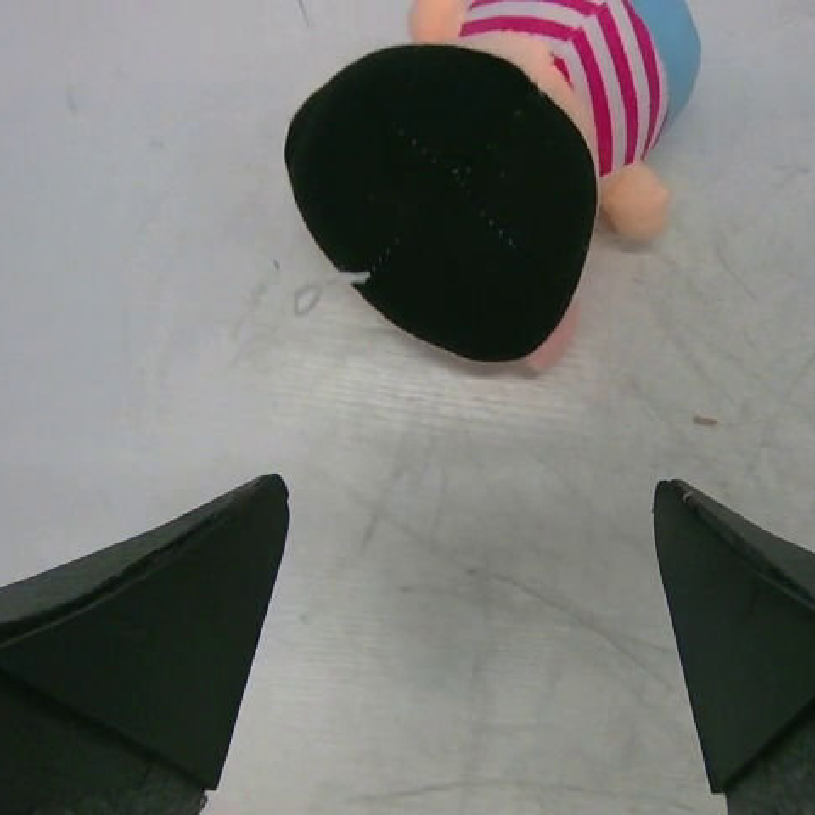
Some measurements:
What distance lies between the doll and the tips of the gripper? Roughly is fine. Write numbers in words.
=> eleven centimetres
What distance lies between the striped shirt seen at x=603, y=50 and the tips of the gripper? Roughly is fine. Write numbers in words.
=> seventeen centimetres
